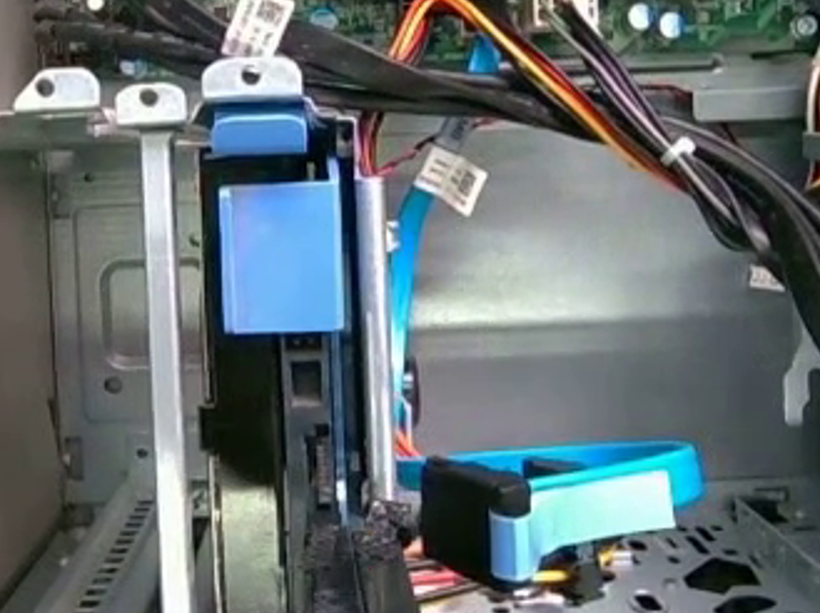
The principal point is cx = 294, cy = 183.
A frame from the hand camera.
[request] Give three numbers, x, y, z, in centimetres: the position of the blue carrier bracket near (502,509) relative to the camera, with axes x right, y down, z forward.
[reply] (2.6, 4.1, 12.2)
